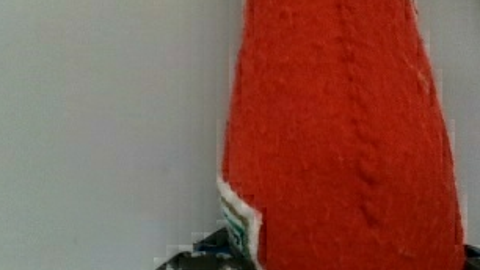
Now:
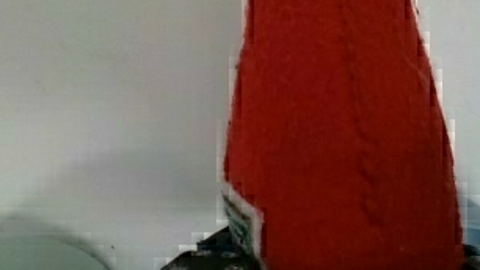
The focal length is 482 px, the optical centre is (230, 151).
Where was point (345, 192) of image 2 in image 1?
moved
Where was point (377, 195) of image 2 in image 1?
moved
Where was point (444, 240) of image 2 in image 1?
on the gripper
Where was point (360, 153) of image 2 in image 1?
moved
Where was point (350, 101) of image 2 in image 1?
moved
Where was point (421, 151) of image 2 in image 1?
moved
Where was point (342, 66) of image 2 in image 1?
moved
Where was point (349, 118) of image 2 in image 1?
moved
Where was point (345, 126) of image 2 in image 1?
moved
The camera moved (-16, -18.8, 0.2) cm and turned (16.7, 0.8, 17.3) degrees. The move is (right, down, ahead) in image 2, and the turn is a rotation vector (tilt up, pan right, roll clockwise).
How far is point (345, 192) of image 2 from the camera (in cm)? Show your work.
Match in image 1: it moved, so can't triangulate
Estimated depth: about 13.1 cm
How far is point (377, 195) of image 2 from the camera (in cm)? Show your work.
Match in image 1: it moved, so can't triangulate
Estimated depth: about 13.1 cm
